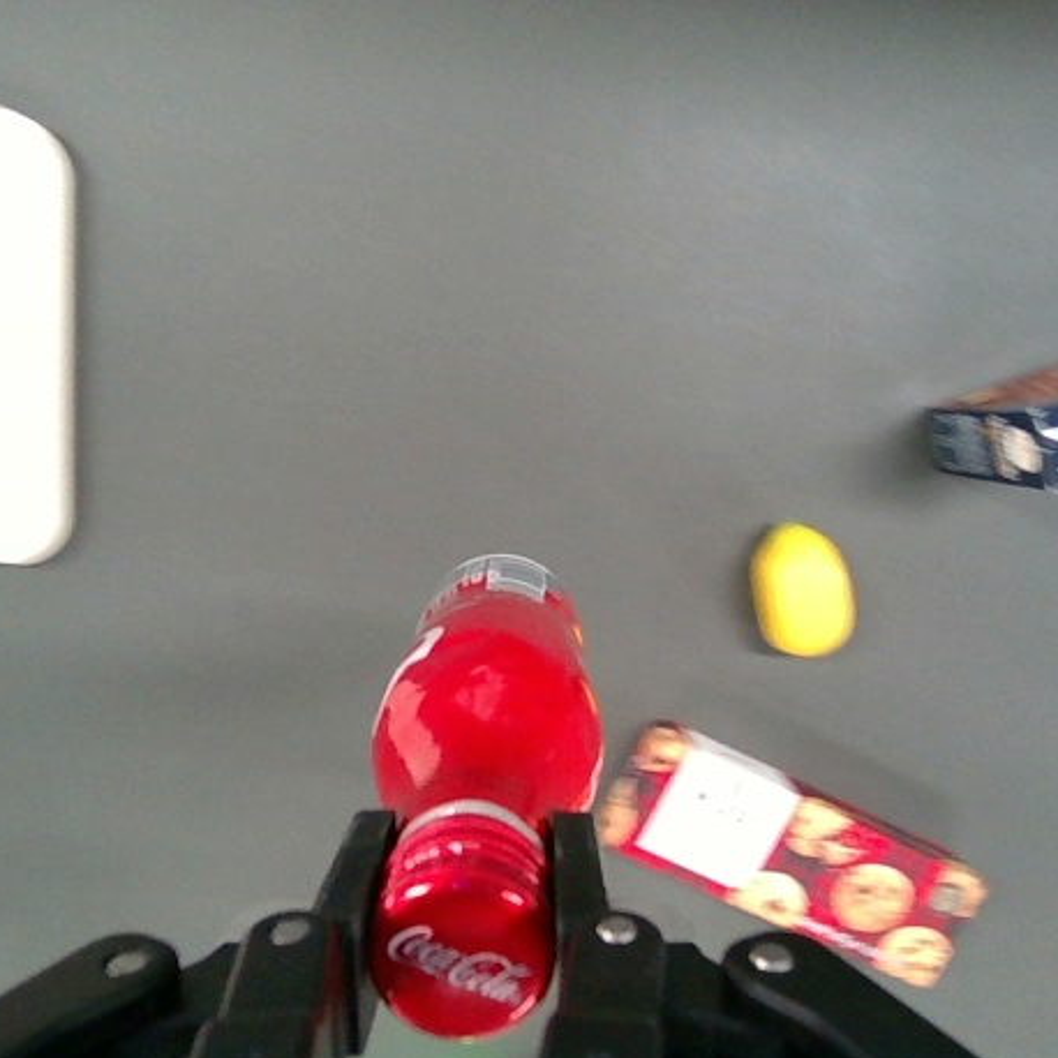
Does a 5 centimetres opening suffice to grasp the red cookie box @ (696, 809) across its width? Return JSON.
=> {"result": false}
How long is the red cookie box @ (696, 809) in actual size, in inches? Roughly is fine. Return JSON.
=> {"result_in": 10}
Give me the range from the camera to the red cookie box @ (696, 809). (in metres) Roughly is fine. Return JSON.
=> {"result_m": 0.56}
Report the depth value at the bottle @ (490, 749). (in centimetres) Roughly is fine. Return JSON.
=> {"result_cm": 18}
